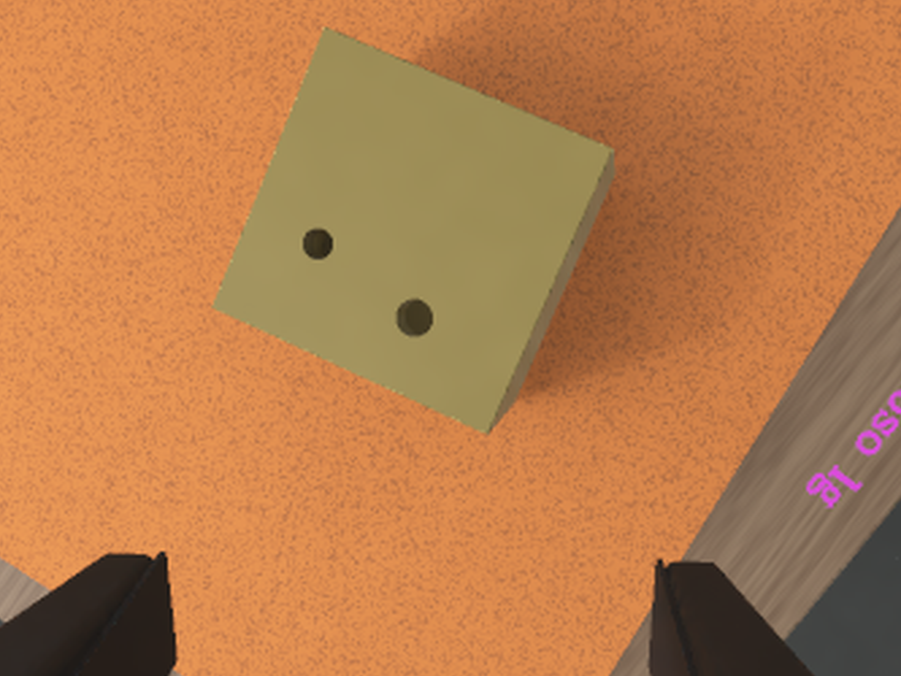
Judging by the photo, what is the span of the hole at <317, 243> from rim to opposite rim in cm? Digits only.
1
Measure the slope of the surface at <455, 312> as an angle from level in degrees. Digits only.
0
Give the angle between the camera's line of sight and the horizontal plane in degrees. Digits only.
78
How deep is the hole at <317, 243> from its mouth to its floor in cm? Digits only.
2
